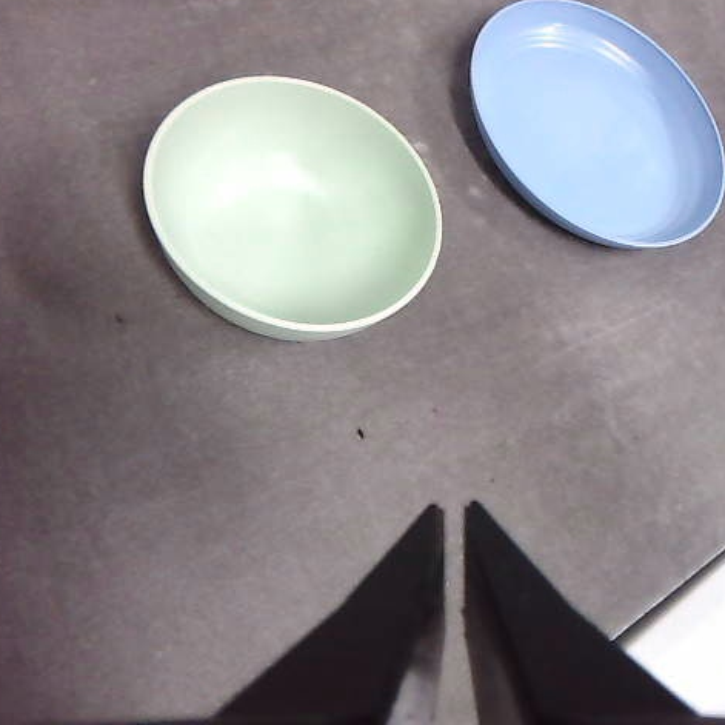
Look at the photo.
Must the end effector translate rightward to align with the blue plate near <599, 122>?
yes
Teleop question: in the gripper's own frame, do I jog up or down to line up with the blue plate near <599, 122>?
up
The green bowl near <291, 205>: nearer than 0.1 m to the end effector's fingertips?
no
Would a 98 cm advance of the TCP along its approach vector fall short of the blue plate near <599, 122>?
no
